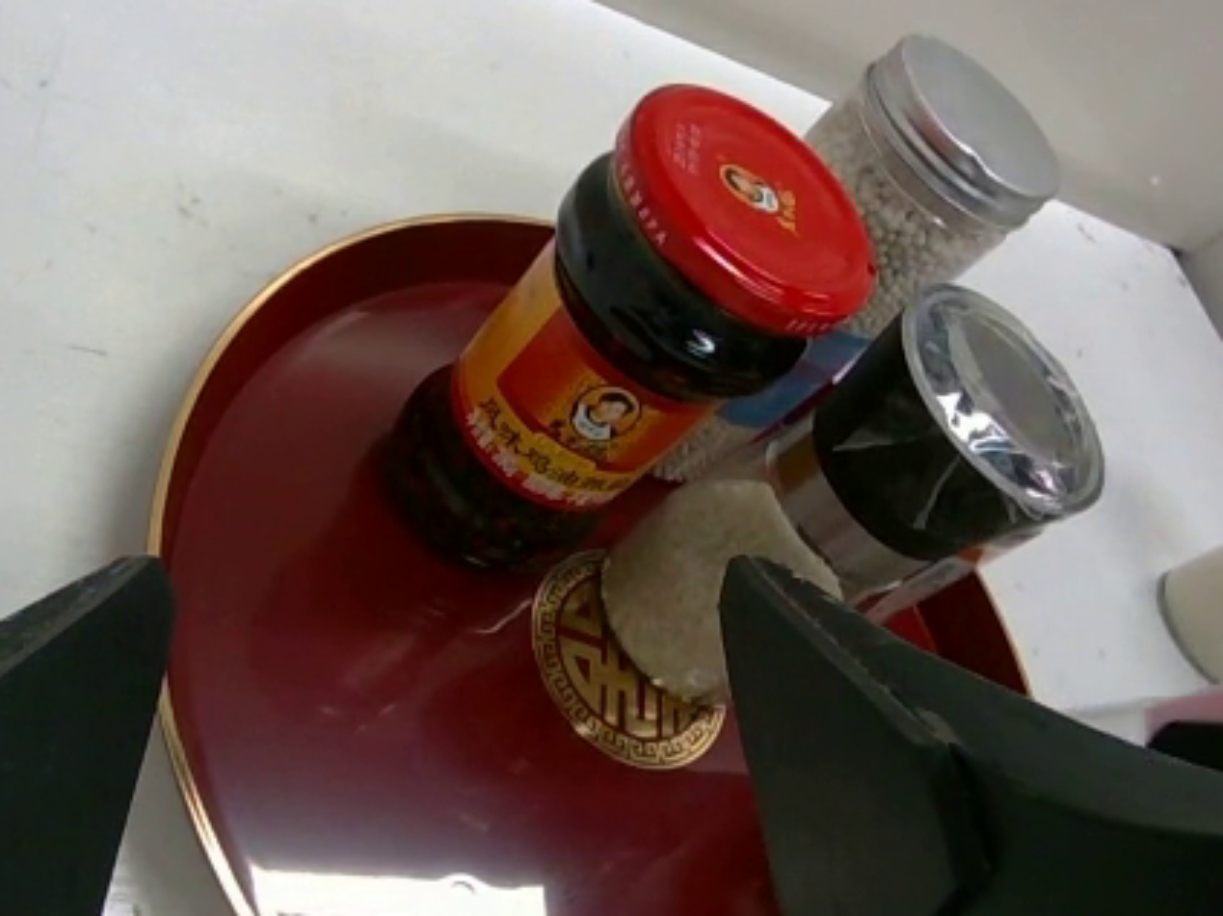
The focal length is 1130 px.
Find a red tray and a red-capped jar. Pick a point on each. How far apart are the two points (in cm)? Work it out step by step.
Red tray: at (481, 845), depth ≈ 28.3 cm
Red-capped jar: at (712, 247), depth ≈ 22.7 cm
Gap across the image ≈ 14.7 cm
Depth gap = 28.3 - 22.7 = 5.6 cm
Total distance = √(gap across the image² + depth gap²) = √(14.7² + 5.6²) = 15.7 cm
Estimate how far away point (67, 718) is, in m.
0.113
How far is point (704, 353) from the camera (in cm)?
24.3
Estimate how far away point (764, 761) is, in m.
0.129
